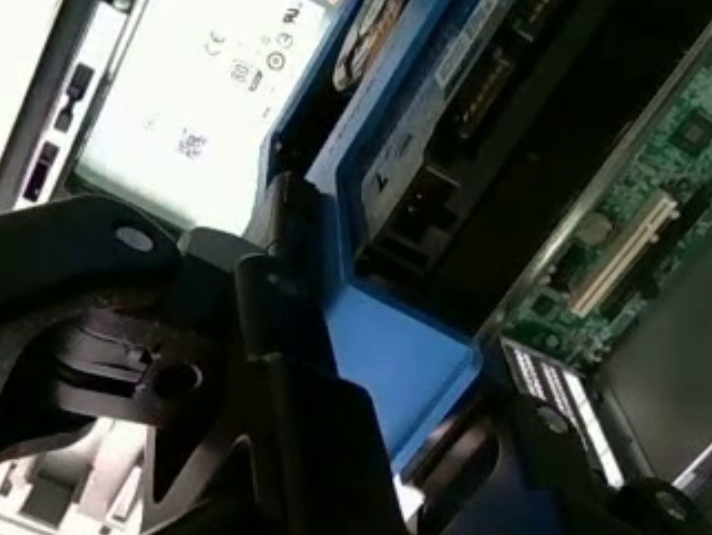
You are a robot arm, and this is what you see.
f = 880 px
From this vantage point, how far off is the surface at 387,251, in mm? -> 134
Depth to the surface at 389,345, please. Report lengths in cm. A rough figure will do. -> 13
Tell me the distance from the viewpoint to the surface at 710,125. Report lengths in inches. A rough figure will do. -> 20
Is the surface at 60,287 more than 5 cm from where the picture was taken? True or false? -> true
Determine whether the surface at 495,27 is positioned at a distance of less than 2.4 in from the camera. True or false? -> false
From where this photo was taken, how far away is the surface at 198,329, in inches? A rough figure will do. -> 4
